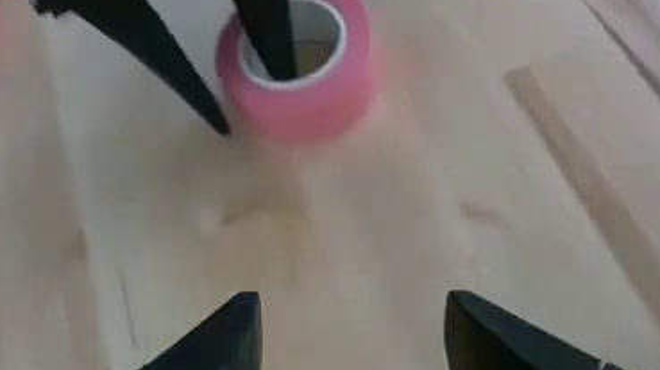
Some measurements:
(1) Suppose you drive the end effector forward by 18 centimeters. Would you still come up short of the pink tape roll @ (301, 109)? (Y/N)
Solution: N
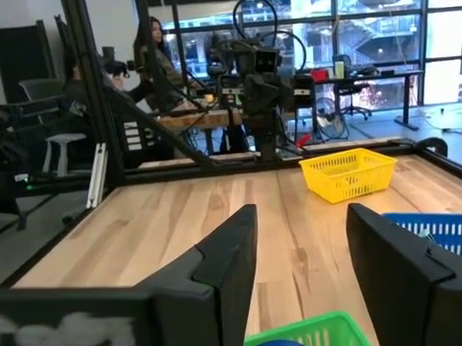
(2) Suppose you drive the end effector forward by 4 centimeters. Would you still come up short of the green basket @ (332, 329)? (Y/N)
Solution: Y
